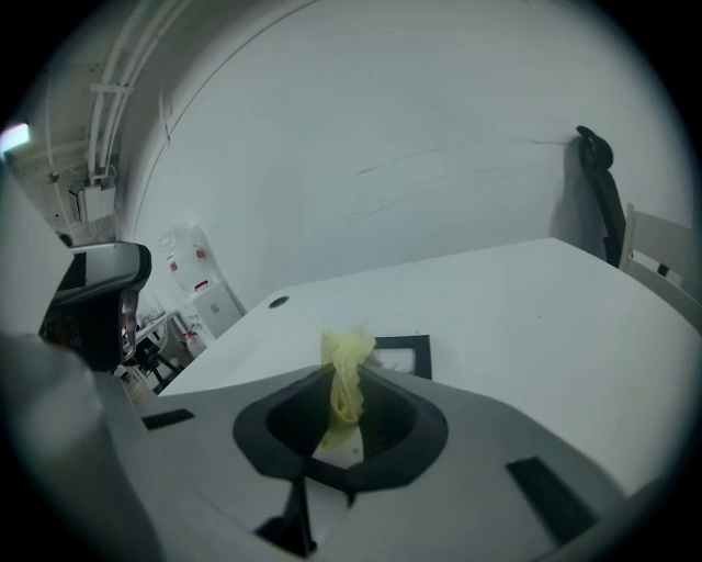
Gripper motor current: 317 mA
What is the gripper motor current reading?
The gripper motor current is 317 mA.
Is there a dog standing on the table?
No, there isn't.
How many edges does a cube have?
Twelve edges
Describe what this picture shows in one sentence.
A wide-angle view from a gripper shows a crumpled yellow piece of soft material at its jaws, above a white table beside a plain wall.
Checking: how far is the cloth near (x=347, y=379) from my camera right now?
It's roughly 94 mm from the lens.
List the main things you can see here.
Gripper, yellow crumpled material, white table, dark-framed object, wall, chair, ceiling pipes
